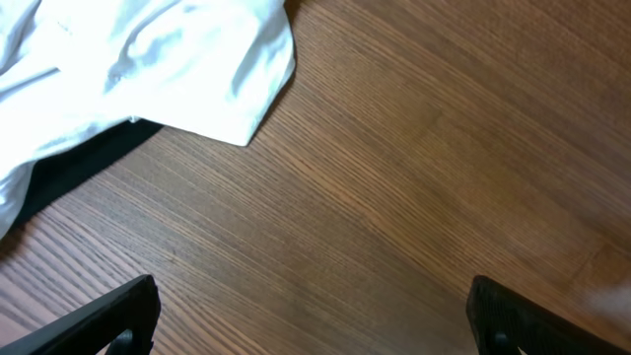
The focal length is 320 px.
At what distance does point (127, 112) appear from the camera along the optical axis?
0.207 metres

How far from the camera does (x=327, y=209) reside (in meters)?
0.235

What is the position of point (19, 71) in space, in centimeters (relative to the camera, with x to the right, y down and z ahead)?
(-18.4, -6.6, 19.7)

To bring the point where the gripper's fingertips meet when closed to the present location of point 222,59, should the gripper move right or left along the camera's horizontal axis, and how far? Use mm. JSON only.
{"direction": "left", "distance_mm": 56}

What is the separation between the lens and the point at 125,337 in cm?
8.2

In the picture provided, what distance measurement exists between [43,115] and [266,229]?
0.159 meters

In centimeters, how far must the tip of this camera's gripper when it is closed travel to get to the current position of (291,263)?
14.6

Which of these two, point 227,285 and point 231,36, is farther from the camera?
point 227,285

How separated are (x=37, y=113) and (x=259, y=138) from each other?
0.452 ft

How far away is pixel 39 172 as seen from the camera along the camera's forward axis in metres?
0.219

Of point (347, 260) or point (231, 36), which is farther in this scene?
point (347, 260)

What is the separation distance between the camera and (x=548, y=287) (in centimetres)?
24.3

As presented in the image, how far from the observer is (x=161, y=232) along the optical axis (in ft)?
0.764

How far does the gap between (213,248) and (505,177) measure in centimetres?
22.2

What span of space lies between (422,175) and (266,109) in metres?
0.123

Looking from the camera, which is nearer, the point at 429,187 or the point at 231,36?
the point at 231,36

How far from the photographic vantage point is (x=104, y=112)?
0.669ft

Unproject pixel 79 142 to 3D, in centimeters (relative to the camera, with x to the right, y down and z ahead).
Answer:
(-15.3, -2.3, 20.6)

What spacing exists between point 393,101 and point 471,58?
65 millimetres

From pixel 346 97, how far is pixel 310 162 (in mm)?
53

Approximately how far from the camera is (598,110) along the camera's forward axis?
23.5 cm

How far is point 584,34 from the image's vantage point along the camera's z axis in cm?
23.1

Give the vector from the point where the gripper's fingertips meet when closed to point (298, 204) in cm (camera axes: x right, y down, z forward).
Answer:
(-1.2, -1.5, 13.9)

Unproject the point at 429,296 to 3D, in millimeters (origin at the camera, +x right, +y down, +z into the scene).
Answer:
(86, 89, 241)

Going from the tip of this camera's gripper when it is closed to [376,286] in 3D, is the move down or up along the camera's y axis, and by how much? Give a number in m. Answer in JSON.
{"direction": "down", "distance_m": 0.047}
